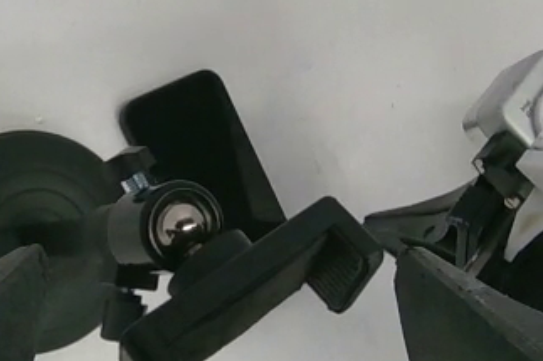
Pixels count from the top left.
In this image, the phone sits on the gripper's left.
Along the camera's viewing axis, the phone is 381 mm out.
